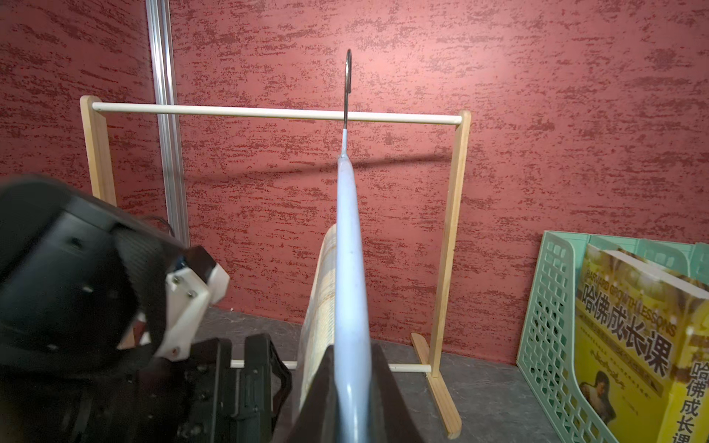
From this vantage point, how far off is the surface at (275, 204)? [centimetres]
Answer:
62.2
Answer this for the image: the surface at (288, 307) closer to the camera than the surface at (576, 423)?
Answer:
Nope
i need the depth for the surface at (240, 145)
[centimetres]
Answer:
61.6
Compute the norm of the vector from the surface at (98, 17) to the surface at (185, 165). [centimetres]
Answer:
30.2
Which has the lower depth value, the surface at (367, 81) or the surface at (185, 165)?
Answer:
surface at (367, 81)
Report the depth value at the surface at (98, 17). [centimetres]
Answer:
49.2
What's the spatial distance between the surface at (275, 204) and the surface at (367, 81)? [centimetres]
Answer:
33.9
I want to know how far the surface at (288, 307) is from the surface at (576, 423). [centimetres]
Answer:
58.6
